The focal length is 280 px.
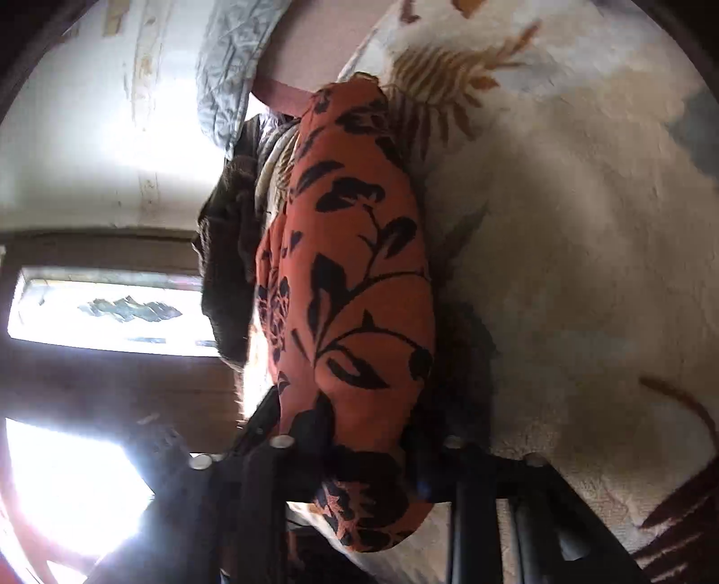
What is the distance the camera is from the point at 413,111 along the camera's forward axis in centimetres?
15.2

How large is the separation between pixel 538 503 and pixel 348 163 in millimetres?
148

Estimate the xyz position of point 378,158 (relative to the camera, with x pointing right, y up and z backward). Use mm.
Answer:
(7, 76, -117)

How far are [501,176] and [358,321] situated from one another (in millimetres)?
88

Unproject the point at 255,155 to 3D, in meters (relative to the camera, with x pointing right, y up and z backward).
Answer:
(-0.275, 0.406, -0.573)

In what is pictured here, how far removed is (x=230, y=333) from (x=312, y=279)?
597mm

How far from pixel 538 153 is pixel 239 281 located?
64.8 cm

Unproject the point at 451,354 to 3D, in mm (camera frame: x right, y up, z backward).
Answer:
(40, -18, -122)

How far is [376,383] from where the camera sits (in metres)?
0.092

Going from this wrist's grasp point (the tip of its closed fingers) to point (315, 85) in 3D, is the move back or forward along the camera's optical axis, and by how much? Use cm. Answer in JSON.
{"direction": "forward", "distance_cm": 25.2}

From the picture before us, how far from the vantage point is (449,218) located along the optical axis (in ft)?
0.412

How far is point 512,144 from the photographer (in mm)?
90

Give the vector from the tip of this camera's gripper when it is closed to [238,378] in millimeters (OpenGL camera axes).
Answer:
(-363, -142, -595)

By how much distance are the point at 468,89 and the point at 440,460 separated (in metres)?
0.178

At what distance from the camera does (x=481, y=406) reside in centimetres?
10.4

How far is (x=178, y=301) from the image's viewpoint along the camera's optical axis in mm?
999

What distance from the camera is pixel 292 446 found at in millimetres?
74

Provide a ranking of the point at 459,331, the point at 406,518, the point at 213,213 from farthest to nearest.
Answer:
the point at 213,213, the point at 459,331, the point at 406,518

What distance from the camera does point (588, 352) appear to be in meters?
0.067

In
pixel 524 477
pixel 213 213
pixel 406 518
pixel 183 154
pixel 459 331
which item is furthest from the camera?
pixel 183 154

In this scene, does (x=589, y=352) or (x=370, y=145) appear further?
(x=370, y=145)

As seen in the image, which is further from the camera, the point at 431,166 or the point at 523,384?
the point at 431,166

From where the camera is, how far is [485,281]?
107 mm

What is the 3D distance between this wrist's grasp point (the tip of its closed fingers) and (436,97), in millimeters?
183

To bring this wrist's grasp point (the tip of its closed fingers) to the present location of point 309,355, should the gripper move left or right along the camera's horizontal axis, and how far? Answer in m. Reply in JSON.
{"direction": "left", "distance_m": 0.022}

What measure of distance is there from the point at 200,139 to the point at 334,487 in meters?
1.091
